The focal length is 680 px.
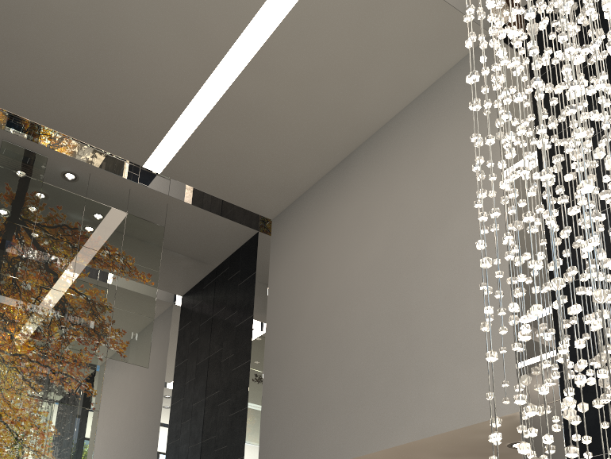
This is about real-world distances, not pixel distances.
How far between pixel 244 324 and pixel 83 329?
1957mm

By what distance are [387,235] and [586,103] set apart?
266 cm

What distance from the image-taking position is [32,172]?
282 inches

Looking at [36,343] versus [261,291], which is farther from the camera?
[261,291]

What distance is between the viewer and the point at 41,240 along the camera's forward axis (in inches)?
271

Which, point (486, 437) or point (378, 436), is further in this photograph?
point (378, 436)

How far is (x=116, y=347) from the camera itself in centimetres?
680

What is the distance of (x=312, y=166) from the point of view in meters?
7.40

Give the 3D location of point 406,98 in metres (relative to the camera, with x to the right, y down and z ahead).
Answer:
(0.89, -1.12, 6.59)

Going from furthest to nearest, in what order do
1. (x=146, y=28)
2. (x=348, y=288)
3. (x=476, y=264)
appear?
(x=348, y=288) > (x=146, y=28) > (x=476, y=264)

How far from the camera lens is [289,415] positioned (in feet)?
21.2

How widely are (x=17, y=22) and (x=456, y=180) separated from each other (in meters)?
3.75

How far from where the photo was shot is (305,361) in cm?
656

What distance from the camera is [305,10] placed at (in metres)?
5.85

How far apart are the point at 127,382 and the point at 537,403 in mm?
4968

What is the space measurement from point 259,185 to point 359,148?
1210 millimetres

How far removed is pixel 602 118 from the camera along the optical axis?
287cm

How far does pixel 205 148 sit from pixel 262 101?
895mm

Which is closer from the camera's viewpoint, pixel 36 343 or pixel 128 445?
pixel 36 343

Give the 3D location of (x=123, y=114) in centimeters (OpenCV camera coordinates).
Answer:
(-172, -105, 683)

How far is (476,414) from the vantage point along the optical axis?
4.57m

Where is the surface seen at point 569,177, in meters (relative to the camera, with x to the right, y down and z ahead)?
(1.18, -0.22, 3.27)

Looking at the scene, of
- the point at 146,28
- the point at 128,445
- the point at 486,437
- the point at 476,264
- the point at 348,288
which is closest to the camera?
the point at 486,437
